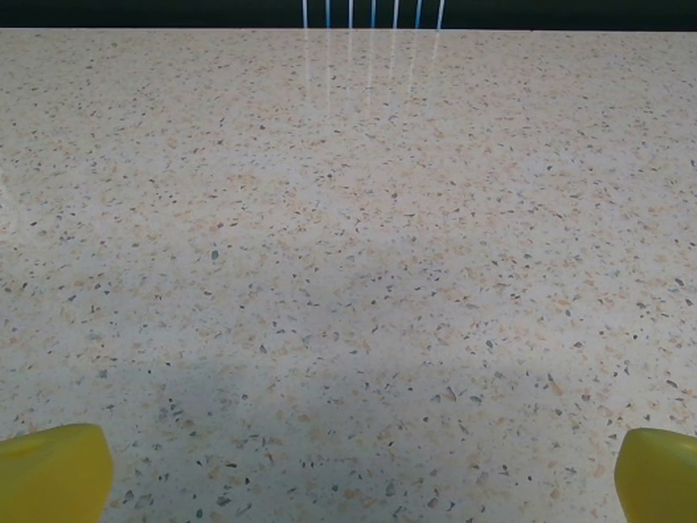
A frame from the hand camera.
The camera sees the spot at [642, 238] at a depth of 24.9cm.
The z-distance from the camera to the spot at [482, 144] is 30.0cm.
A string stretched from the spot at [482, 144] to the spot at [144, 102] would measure 21.2cm.
